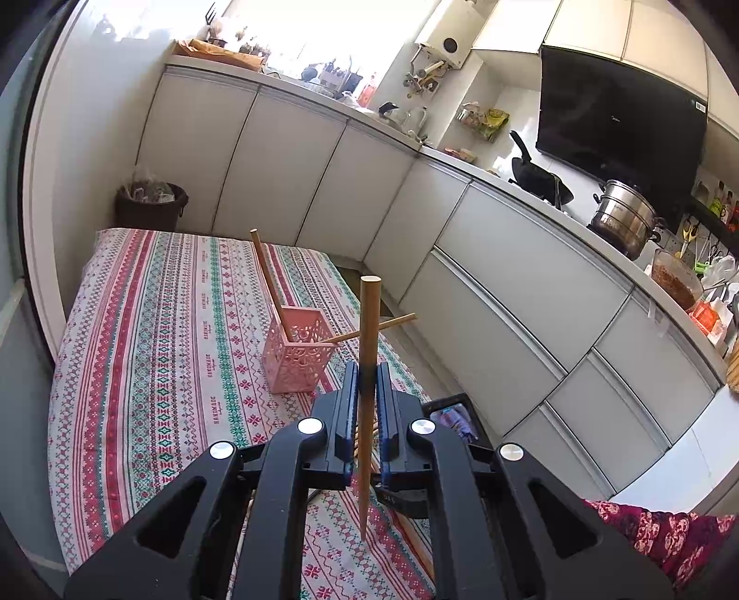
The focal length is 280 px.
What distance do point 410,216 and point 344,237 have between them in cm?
35.0

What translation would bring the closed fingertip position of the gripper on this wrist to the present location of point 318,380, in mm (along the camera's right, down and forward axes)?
(-73, 76, 262)

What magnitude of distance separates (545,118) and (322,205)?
1260mm

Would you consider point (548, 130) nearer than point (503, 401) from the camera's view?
No

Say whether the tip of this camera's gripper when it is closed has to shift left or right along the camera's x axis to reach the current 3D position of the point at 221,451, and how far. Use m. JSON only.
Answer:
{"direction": "left", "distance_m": 0.039}

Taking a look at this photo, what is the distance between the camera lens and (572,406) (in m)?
0.644

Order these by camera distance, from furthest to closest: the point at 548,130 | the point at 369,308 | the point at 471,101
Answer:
1. the point at 471,101
2. the point at 548,130
3. the point at 369,308

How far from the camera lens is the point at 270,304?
0.523 meters

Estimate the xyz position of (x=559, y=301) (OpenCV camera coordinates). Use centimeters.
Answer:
(57.4, -0.4, 72.5)

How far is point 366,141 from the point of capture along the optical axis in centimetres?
111.3

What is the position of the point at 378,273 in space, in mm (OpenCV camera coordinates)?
(47, -146, 1450)

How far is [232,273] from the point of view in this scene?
53.3 centimetres

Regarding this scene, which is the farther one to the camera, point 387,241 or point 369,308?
point 387,241

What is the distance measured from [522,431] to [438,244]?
2.583ft

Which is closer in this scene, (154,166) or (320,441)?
(320,441)

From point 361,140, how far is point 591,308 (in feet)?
3.591

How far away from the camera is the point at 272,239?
4.041 ft

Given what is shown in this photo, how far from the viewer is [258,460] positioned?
67 millimetres

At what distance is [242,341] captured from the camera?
0.416 metres

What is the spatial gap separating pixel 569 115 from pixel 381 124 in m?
0.961

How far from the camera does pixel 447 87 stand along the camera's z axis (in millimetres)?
1433

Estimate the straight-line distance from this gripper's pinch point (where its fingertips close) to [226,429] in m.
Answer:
0.259

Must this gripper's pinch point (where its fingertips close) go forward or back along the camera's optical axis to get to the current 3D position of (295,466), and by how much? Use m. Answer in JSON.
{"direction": "back", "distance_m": 0.071}

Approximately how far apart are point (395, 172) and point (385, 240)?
0.350 m

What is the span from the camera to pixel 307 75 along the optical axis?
1.213m

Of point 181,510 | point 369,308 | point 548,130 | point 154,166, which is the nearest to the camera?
point 181,510

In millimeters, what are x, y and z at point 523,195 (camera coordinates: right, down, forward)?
(519, -360, 809)
